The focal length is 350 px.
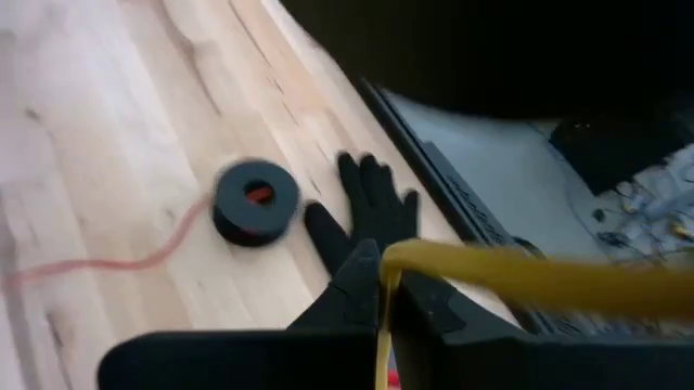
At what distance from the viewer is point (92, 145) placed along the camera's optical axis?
10.99 inches

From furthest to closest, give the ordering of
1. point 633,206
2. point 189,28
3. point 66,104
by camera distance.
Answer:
point 633,206, point 189,28, point 66,104

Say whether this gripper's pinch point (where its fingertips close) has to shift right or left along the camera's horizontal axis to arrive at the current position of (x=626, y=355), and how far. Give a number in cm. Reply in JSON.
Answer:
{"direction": "right", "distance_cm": 1.8}

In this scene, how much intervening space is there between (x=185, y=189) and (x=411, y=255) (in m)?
0.256

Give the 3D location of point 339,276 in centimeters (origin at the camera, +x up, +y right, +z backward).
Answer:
(-1.8, -0.2, -8.0)

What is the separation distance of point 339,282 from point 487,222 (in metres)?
0.351

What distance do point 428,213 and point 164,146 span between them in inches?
10.47

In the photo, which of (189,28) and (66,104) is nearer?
(66,104)

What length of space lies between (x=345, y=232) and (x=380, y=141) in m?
0.138

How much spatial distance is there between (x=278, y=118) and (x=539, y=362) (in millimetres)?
363

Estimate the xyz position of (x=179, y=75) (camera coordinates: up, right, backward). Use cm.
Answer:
(12.3, -17.0, -35.2)

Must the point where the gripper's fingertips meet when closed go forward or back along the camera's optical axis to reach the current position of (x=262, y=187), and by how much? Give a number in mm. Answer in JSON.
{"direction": "forward", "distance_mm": 176}

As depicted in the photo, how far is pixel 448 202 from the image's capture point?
1.253 feet

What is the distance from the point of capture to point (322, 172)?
35.6 centimetres

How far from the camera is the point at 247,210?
0.265m

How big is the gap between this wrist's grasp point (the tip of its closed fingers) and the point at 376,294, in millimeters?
37

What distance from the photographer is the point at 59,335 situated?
210 mm

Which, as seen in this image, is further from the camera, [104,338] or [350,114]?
[350,114]

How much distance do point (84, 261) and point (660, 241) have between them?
2.732 metres

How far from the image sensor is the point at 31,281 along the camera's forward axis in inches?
8.61

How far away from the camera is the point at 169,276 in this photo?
25.1 cm

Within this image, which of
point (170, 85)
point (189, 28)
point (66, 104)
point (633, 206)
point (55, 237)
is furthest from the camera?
point (633, 206)

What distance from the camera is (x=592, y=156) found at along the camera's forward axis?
80.44 inches

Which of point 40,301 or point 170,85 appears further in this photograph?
point 170,85

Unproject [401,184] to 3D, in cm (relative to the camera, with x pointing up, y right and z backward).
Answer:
(1.4, 5.8, -39.0)

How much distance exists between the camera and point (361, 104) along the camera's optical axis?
17.33 inches

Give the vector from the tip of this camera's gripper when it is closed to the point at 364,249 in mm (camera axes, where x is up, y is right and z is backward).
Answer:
(4, -6, 10)
